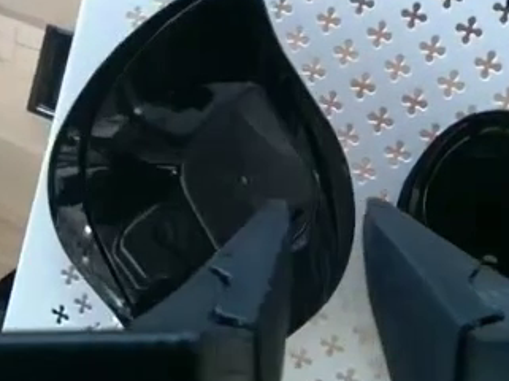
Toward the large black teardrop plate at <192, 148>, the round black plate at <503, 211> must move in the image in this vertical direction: up.
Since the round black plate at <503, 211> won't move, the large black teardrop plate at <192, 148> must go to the right in the image to meet it.
